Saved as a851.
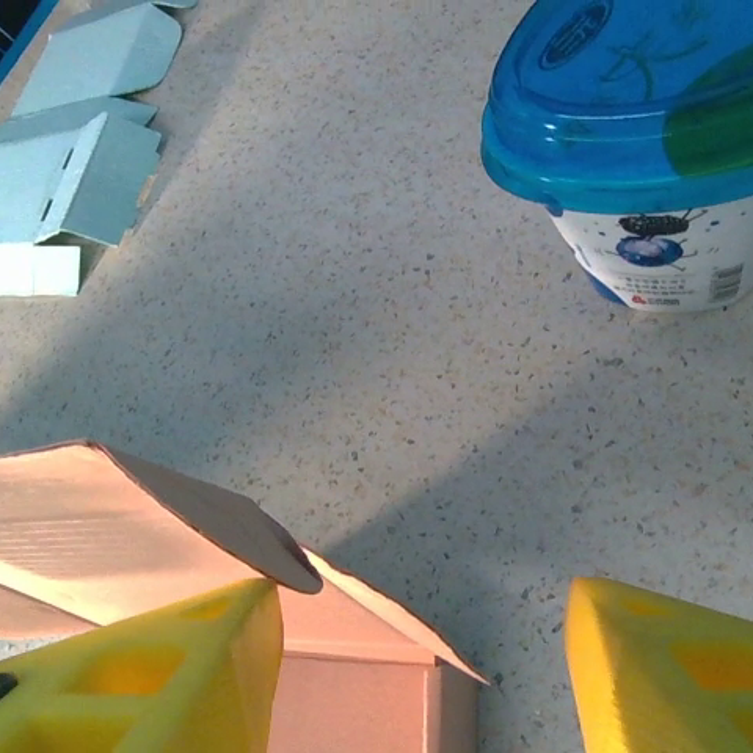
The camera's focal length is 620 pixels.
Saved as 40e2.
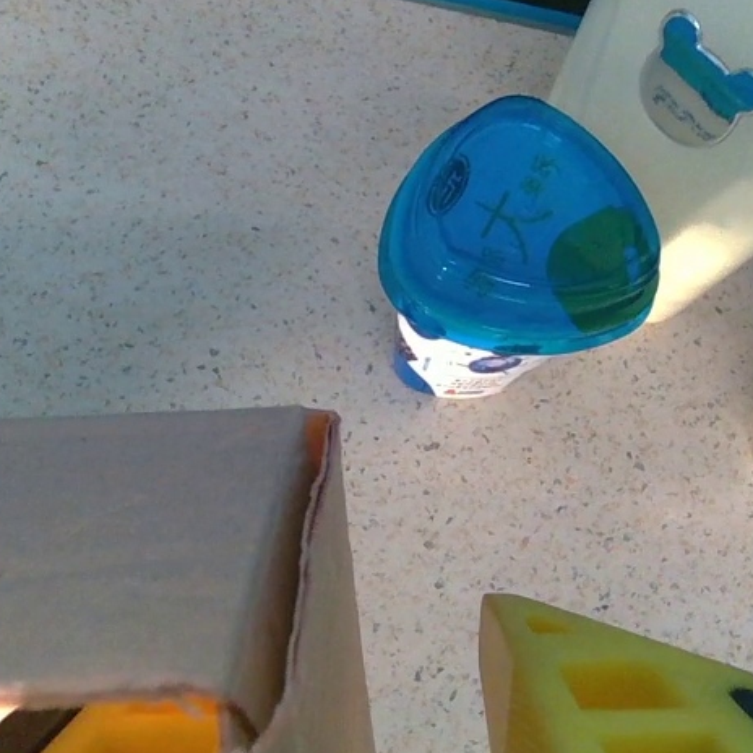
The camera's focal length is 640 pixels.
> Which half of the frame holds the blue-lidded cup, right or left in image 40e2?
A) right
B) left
A
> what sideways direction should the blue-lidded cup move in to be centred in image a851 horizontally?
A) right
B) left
B
